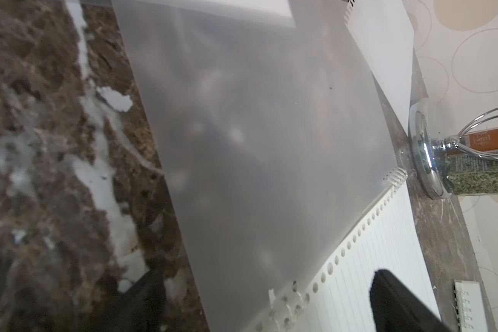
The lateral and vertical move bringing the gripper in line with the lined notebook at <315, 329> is 0.028m to the right and 0.074m down.
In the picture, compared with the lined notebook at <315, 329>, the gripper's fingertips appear higher.
